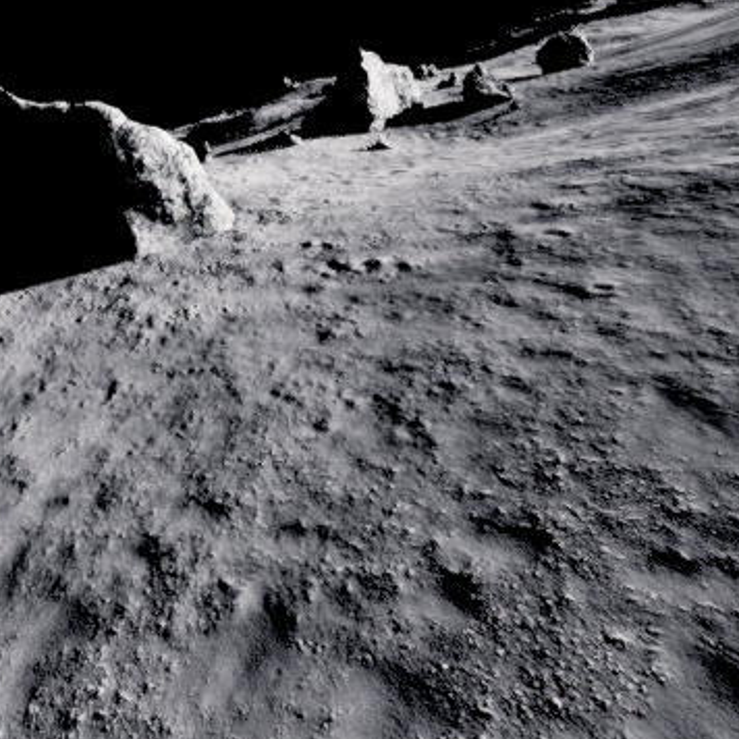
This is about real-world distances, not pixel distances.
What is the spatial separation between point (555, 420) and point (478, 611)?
3348 mm

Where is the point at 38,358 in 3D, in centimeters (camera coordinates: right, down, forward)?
(-834, -27, 1583)

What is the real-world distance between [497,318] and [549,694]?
766cm

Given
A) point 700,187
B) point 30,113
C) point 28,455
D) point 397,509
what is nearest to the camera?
point 397,509

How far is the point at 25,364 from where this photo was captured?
51.2 ft

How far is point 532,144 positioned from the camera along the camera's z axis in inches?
1489

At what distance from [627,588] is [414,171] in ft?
94.1

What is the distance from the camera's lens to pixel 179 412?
40.1 ft

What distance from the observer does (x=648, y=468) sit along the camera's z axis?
334 inches

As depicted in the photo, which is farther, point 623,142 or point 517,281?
point 623,142

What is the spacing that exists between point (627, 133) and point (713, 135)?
23.5 ft

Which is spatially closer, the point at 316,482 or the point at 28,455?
the point at 316,482

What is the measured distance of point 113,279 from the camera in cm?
2080

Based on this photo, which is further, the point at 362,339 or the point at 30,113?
the point at 30,113

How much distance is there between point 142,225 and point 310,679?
19218mm

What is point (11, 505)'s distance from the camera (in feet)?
34.3

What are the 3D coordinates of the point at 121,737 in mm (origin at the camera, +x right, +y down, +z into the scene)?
(-2388, 3405, 6639)

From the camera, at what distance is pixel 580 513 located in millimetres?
8061

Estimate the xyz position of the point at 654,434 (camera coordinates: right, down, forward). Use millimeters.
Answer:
(3369, 687, 8988)

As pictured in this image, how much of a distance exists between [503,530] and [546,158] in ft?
73.2

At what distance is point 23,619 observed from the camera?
8.19 metres

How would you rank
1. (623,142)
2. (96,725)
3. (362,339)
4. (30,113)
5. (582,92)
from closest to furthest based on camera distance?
(96,725), (362,339), (30,113), (623,142), (582,92)

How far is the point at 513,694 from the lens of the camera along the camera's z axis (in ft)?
20.9
